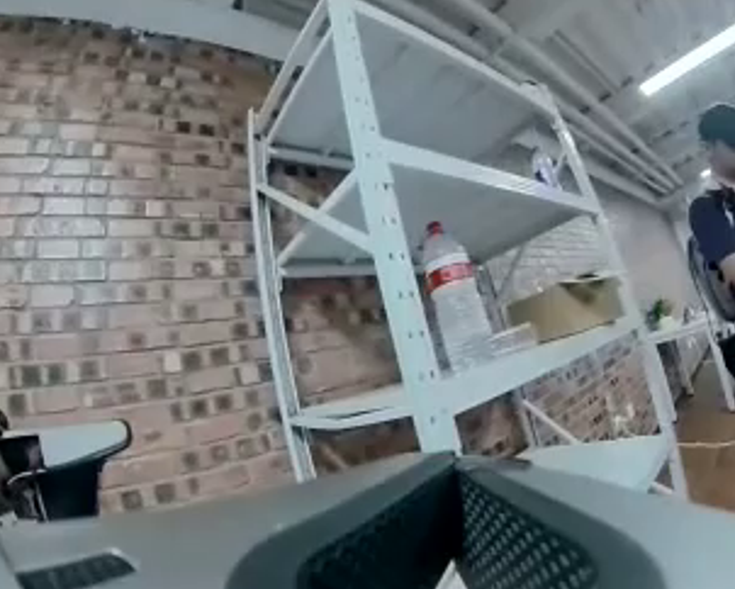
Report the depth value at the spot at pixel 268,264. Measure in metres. Depth: 1.07 m.
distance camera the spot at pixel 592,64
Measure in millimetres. About 2257 mm from the camera.
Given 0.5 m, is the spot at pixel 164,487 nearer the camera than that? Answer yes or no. No
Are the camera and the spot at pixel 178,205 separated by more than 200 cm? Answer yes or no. No
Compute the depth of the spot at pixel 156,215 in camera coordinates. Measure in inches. Maybe 40 in.
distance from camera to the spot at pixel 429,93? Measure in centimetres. Looks like 106 cm.
